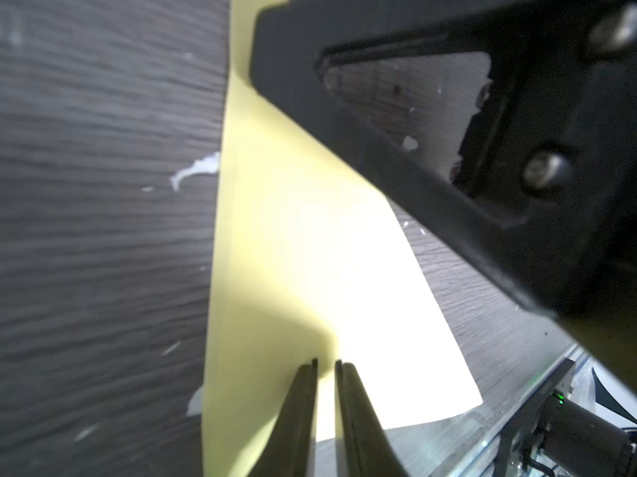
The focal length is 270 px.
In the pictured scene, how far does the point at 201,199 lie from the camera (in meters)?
0.065

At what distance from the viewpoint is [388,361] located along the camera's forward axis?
0.401ft

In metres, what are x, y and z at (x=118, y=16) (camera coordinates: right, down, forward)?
(-0.038, -0.040, 0.050)

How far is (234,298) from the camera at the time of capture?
75mm

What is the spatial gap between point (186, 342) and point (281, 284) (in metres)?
0.029

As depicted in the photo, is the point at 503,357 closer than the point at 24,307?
No

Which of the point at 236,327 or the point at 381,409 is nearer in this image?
the point at 236,327

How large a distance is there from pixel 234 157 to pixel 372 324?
0.265 ft

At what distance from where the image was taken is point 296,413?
71 mm

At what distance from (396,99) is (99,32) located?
8.3cm

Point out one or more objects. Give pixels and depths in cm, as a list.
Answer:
- paper (305, 268): 8.6 cm

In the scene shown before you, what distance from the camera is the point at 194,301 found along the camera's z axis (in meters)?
0.069

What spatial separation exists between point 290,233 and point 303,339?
0.115 feet

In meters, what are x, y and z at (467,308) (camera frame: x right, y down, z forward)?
(0.090, 0.040, 0.162)

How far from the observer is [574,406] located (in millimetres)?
294

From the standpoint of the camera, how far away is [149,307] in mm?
64

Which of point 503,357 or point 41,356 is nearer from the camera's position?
point 41,356

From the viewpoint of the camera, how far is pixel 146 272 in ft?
0.202
